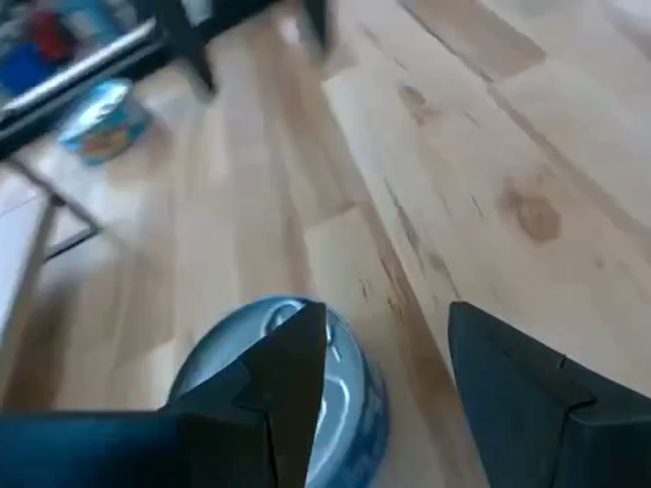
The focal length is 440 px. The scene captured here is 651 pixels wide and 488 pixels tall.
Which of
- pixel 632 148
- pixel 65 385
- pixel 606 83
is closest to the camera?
pixel 632 148

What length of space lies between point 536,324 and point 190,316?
18.1 cm

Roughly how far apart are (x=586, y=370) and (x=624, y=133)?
18.3cm

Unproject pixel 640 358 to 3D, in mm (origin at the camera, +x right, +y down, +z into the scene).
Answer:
(110, 40, 145)

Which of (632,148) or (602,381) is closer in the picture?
(602,381)

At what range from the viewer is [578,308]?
16.4cm

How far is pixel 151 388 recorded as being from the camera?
0.234 m

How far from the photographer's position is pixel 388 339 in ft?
0.630

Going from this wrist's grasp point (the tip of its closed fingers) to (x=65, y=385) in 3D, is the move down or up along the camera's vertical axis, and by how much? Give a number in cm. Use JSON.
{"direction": "down", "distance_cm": 6.2}

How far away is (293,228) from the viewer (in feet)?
0.852

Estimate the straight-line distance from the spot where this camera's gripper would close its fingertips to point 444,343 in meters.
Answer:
0.081

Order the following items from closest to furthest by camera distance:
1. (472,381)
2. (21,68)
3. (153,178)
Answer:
1. (472,381)
2. (153,178)
3. (21,68)

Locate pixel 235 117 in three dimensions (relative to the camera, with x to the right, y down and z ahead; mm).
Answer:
(-74, -105, 370)

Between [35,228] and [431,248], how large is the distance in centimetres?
25.9

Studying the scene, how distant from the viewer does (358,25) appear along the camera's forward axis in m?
0.378

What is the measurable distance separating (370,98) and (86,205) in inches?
10.20

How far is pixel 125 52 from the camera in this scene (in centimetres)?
54.1

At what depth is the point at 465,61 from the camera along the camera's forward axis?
0.284m

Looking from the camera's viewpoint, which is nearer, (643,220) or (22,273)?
(643,220)

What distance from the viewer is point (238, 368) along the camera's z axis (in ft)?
0.230

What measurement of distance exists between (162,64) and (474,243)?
449 mm

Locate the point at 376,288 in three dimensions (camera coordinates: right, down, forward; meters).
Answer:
(0.025, 0.021, 0.210)

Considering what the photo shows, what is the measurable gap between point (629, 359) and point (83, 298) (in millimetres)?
315

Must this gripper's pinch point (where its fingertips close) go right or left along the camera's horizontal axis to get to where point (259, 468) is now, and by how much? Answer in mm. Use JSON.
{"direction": "left", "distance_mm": 25}

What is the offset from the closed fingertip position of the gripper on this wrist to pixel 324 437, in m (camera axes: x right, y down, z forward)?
(-0.017, 0.045, 0.040)

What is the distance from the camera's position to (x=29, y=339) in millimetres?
305
